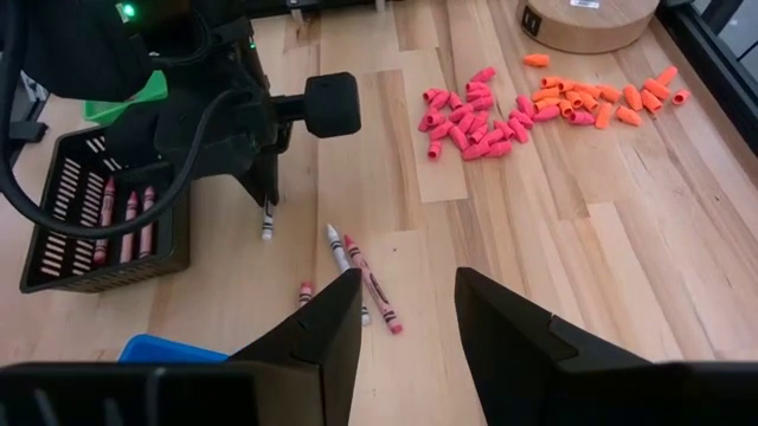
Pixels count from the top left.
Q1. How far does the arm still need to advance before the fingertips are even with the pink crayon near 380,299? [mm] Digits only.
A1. 158

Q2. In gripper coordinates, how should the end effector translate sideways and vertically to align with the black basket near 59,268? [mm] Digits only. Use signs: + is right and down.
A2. -264, 91

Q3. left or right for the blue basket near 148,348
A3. left

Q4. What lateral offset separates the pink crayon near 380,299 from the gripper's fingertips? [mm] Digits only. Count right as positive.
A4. -7

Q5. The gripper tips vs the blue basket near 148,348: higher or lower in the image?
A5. higher

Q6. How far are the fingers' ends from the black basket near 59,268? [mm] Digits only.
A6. 330

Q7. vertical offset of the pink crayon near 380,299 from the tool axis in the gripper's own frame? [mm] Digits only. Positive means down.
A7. 108

